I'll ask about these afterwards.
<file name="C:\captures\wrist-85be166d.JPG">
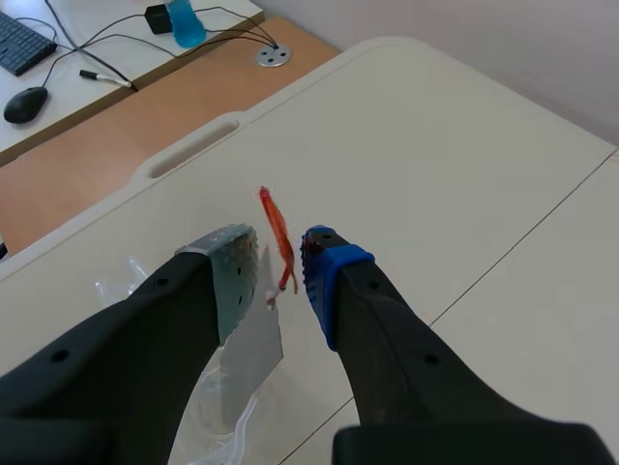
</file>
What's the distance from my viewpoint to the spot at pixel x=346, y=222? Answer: 32.1 centimeters
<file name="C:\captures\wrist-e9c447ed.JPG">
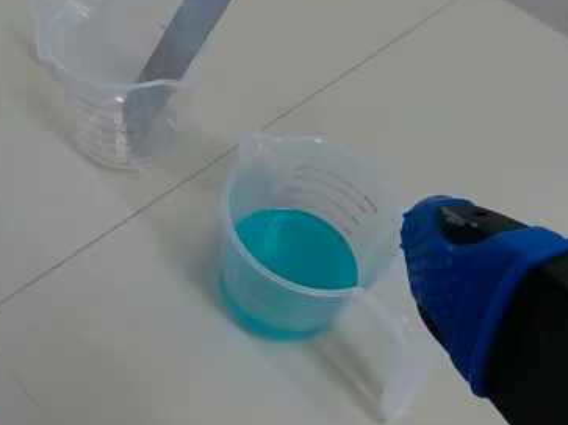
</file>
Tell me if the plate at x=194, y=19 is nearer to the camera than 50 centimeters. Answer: yes
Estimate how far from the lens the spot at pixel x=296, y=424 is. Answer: 34.1 centimeters
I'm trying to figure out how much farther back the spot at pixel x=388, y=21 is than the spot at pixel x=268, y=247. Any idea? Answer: 18.8 centimeters
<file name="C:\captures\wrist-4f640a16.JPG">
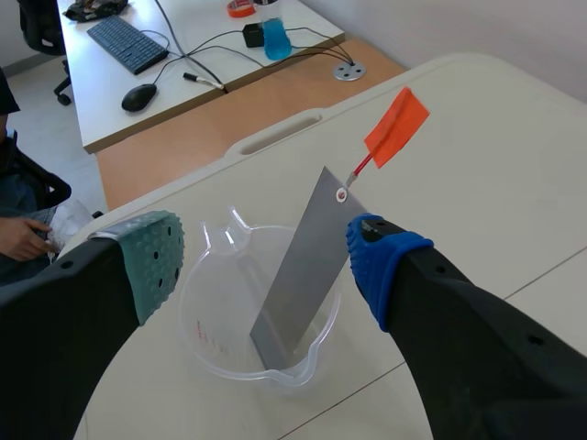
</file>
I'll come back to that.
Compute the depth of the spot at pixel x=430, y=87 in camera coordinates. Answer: 41.9 centimeters
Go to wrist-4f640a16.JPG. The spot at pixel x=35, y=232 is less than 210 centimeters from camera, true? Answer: yes
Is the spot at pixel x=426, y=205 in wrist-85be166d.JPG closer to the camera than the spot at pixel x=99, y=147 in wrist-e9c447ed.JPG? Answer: yes
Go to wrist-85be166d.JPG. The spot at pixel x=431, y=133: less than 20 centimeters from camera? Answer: no
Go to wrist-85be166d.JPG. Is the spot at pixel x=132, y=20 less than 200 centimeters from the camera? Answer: yes
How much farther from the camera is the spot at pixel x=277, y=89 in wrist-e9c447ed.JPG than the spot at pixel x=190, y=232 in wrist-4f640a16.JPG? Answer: 13.2 centimeters
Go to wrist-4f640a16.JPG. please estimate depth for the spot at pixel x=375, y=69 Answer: 82.2 centimeters
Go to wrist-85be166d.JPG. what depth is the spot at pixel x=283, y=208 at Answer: 33.3 centimeters
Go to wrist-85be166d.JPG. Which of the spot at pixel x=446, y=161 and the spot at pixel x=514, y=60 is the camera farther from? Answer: the spot at pixel x=514, y=60
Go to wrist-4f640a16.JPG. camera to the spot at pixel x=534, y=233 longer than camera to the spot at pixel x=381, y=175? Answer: no
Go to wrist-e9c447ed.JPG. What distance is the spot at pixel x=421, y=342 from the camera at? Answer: 37.5 centimeters
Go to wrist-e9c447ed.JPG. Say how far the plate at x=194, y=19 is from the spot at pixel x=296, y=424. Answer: 24.0 centimeters
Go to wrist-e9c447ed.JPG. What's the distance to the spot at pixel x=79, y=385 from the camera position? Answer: 32.5 centimeters
